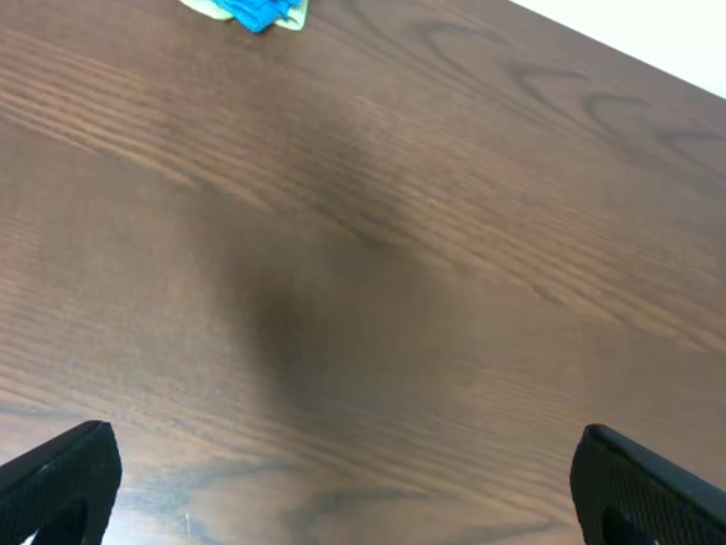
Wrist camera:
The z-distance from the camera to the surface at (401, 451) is 36.9 centimeters.
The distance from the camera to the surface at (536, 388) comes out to 42.4 centimeters.
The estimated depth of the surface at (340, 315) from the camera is 38.5 centimeters.
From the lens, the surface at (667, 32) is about 58.7 centimeters away.
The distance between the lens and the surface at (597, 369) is 45.1 centimeters.
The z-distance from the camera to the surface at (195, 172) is 38.2 centimeters.
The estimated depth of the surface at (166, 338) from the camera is 33.7 centimeters.
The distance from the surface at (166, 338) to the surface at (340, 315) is 12.8 centimeters.
